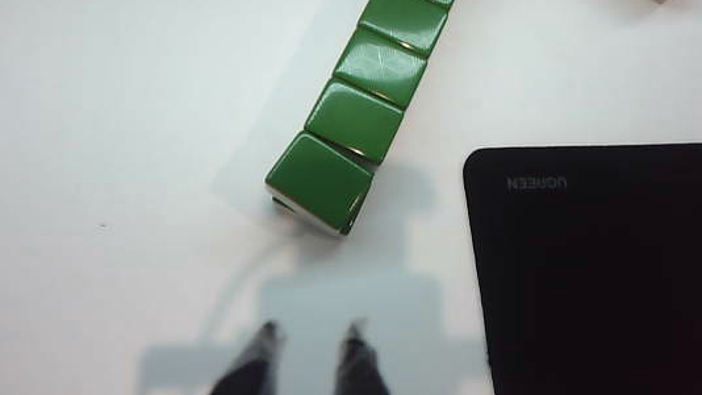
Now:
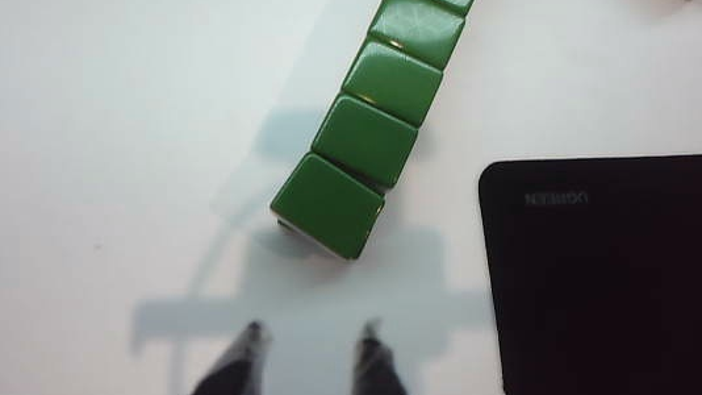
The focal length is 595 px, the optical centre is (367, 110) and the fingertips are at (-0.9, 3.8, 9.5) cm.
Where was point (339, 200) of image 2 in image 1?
[330, 175]
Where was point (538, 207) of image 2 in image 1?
[519, 190]
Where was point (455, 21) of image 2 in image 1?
[438, 16]
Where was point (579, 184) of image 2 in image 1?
[559, 170]
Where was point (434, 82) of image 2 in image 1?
[419, 70]
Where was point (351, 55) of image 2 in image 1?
[342, 45]
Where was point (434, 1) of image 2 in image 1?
out of view
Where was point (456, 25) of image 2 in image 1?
[440, 20]
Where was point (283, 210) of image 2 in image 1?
[277, 184]
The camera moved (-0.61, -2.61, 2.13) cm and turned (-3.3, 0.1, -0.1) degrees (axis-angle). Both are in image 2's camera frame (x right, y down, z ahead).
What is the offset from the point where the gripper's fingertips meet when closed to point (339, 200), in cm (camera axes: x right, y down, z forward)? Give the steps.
In image 1: (330, 175)
Lens distortion: small
With the camera's turn undone = (330, 175) rotated by (3.3, -0.1, 0.1) degrees = (329, 140)
Parallax in y = 140 - 200 = -60 px
Pixels from centre = 140 - 110 = 30 px
Depth = (focal length × move down - pixels from centre × move ahead) / parallax = (595 × (-2.61) - 30 × 2.13) / (-60) = (-1552.95 - 63.9) / (-60) = -1616.85 / (-60) = 26.9 cm
Right of the camera = (x - centre x) × depth / focal length = (339 - 367) × 26.9 / 595 = -1.3 cm
Down from the camera = (y - centre y) × depth / focal length = (200 - 110) × 26.9 / 595 = 4.1 cm
Offset = (right, down, depth) - fingertips = (-1.3, 4.1, 26.9) - (-0.9, 3.8, 9.5) = (-0.4, 0.3, 17.4) cm
Is that point where the fingertips would close? no
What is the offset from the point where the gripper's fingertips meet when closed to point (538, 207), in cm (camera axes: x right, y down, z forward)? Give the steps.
In image 1: (519, 190)
Lens distortion: small
With the camera's turn undone = (519, 190) rotated by (3.3, -0.1, 0.1) degrees = (517, 156)
Parallax in y = 156 - 207 = -51 px
Pixels from centre = 156 - 110 = 46 px
Depth = (focal length × move down - pixels from centre × move ahead) / parallax = (595 × (-2.61) - 46 × 2.13) / (-51) = (-1552.95 - 97.98) / (-51) = -1650.93 / (-51) = 32.4 cm
Right of the camera = (x - centre x) × depth / focal length = (538 - 367) × 32.4 / 595 = 9.3 cm
Down from the camera = (y - centre y) × depth / focal length = (207 - 110) × 32.4 / 595 = 5.3 cm
Offset = (right, down, depth) - fingertips = (9.3, 5.3, 32.4) - (-0.9, 3.8, 9.5) = (10.2, 1.5, 22.9) cm
Is that point where the fingertips would close? no
